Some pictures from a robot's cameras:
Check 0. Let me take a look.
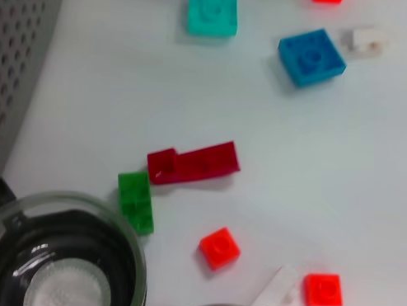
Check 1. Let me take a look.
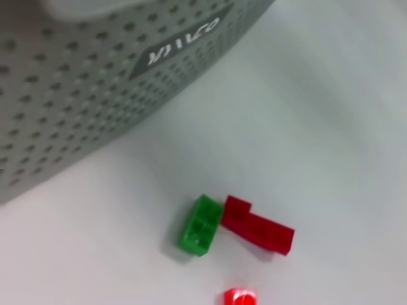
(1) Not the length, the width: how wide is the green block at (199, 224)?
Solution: 18 millimeters
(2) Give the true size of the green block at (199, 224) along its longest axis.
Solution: 33 millimeters
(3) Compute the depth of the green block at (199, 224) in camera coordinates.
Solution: 264 millimeters
